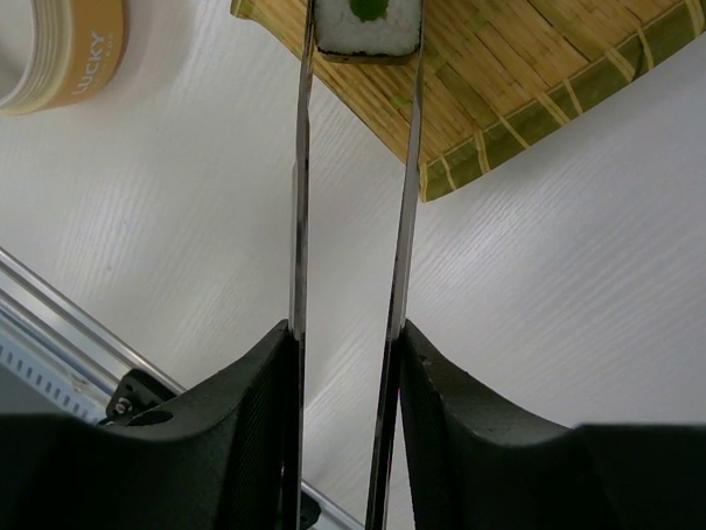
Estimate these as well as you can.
1. depth of the spot at (703, 336)
Options: 23.0 centimetres | 14.3 centimetres | 8.8 centimetres | 5.5 centimetres
23.0 centimetres
2. Estimate the distance between the camera and the sushi roll near (369, 11).
Options: 17.2 centimetres | 10.9 centimetres
17.2 centimetres
3. Need the farther of the spot at (324, 110) and the bamboo tray near (543, 76) from the camera.
Options: the spot at (324, 110) | the bamboo tray near (543, 76)
the spot at (324, 110)
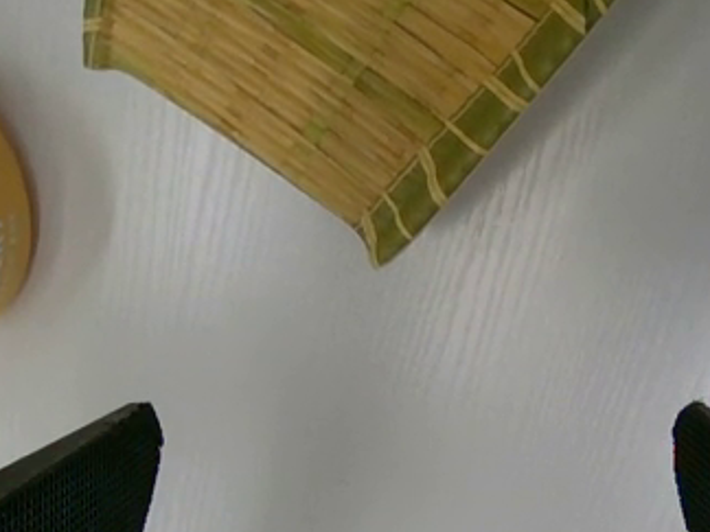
4. depth of the spot at (695, 320)
Options: 16.0 centimetres | 25.5 centimetres
25.5 centimetres
5. Estimate the distance between the camera and the table near (454, 320).
Options: 16.7 centimetres | 28.9 centimetres
28.9 centimetres
6. Need the farther of the spot at (586, 18) and the spot at (110, 366) from the camera.
Options: the spot at (586, 18) | the spot at (110, 366)
the spot at (110, 366)
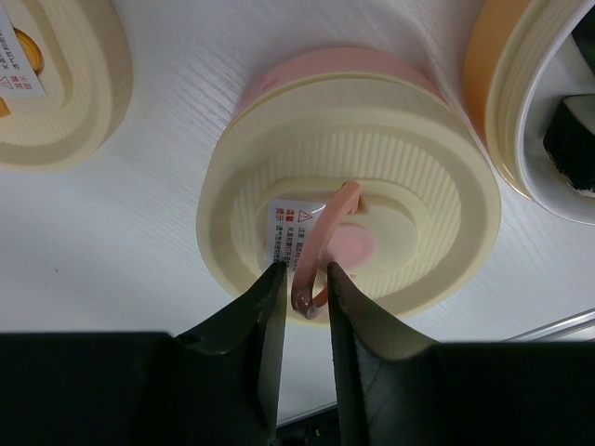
7. depth of the cream lid near (390, 163)
Options: 8.0 centimetres | 12.1 centimetres | 18.3 centimetres | 5.3 centimetres
12.1 centimetres
8. Estimate the distance between the camera and the pink loop handle near (323, 237).
Options: 12.9 centimetres | 23.9 centimetres
12.9 centimetres
9. Need the farther of the spot at (515, 71) and the spot at (72, 280) from the camera.
Options: the spot at (72, 280) | the spot at (515, 71)
the spot at (72, 280)
